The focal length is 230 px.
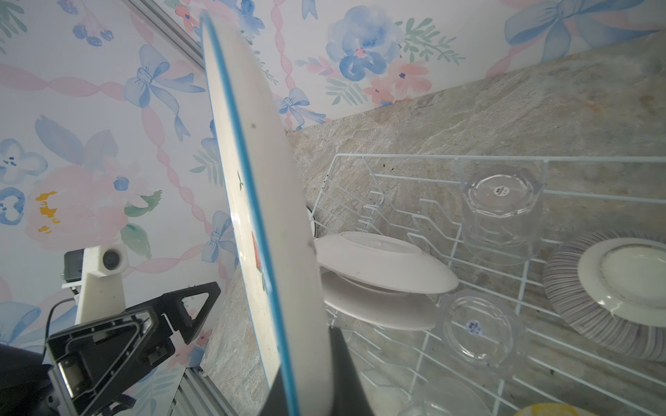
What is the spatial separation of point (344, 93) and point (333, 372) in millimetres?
617

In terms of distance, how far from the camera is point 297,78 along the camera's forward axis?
0.60 m

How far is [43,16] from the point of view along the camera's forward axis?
17.23 inches

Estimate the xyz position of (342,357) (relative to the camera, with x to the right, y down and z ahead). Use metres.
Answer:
(0.009, 0.045, 0.074)

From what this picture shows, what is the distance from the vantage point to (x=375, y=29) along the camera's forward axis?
43.7 cm

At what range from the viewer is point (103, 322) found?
195mm

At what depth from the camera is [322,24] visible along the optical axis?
1.515 feet

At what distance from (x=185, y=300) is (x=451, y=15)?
0.57 m

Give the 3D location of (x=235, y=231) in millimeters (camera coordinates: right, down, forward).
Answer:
(-66, 18, 196)

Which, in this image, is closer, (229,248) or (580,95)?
(580,95)

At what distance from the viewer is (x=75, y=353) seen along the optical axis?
7.49 inches

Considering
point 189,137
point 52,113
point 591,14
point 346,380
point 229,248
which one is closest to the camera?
point 346,380

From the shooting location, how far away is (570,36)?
1.149 ft

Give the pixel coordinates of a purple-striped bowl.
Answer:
(612,295)

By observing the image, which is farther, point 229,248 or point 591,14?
point 229,248

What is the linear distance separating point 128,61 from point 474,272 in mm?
790

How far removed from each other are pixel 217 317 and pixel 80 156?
1.627 feet

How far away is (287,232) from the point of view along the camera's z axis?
62mm
